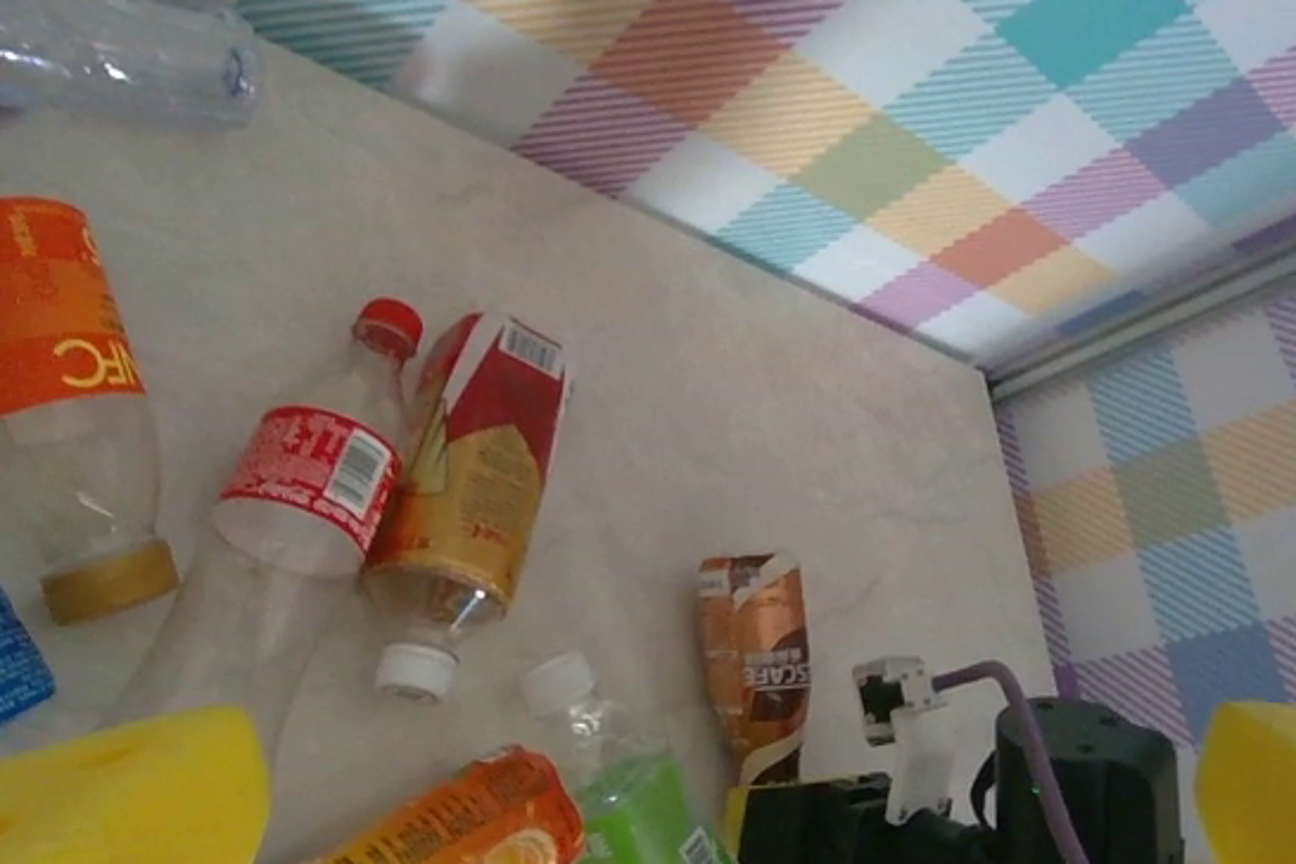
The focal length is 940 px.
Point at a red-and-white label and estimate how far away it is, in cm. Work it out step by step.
Location: (312, 459)
Opposite edges: (251, 444), (388, 497)
Span in pixels = sqrt((388 - 251)^2 + (497 - 444)^2) = 147 px
Actual span: about 5.7 cm
Depth = focal length * actual span / span in pixels = 940 * 5.7 / 147 = 36.4 cm
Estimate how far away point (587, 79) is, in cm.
56.7
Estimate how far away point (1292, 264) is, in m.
0.803
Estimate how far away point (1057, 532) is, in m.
0.935
